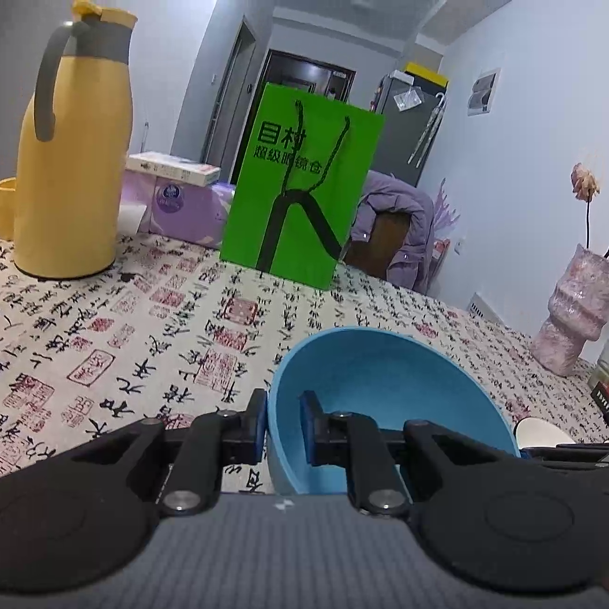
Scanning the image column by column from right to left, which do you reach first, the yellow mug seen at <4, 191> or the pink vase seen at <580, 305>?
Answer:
the pink vase
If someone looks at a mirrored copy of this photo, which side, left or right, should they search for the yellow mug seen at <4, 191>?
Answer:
right
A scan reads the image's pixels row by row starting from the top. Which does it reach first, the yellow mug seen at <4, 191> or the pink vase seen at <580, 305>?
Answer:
the yellow mug
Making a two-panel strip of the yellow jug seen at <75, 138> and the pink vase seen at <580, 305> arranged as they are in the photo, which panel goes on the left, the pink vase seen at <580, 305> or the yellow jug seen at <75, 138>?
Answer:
the yellow jug
